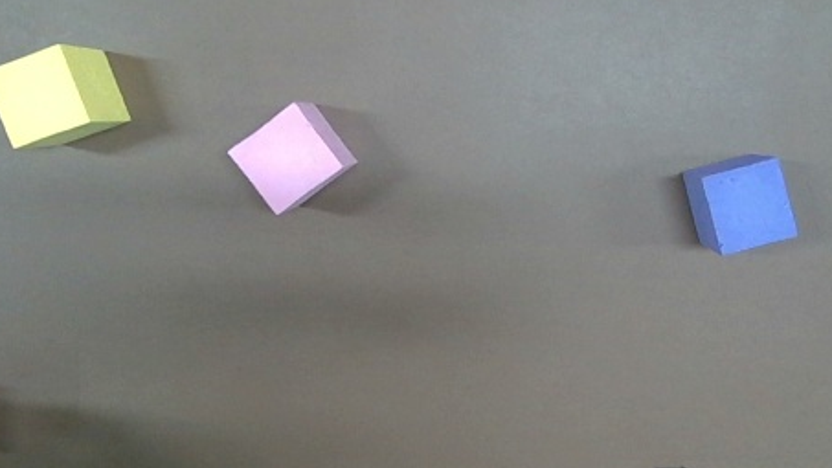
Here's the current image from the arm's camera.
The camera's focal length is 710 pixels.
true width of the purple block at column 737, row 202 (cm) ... 7.3
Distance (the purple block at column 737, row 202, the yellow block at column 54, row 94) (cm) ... 50.5
